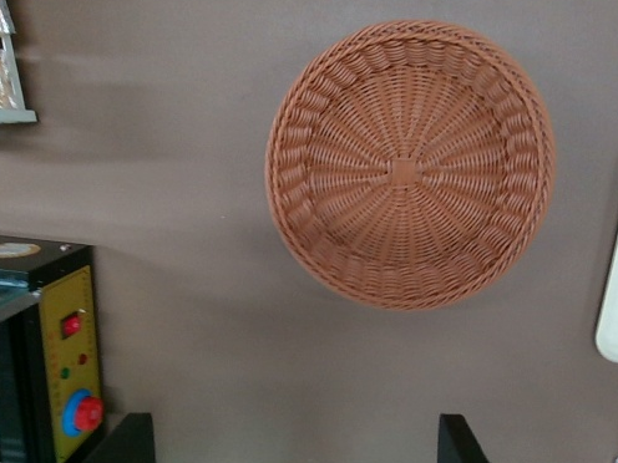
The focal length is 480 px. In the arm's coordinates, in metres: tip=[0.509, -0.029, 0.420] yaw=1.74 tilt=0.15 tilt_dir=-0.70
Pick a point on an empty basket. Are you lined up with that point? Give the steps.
Empty basket: pixel (410, 178)
Spot straight below the gripper: (363, 220)
Error right in the image ≈ 0.052 m
Error up in the image ≈ 0.047 m
Image right, in the arm's axes = (cos(yaw), sin(yaw)) = (cos(1.74), sin(1.74)) = (-0.168, 0.986)
Image up, in the arm's axes = (-sin(yaw), cos(yaw)) = (-0.986, -0.168)
Move = error right · image right + error up · image up = 0.052 · (-0.168, 0.986) + 0.047 · (-0.986, -0.168) = (-0.055, 0.043) m
Target = tip + move = (0.509, -0.029) + (-0.055, 0.043) = (0.454, 0.014) m
Length of the move = √((-0.055)² + 0.043²) = 0.070 m
Lined up (within 0.02 m)? 0.070 ≥ 0.02, so no
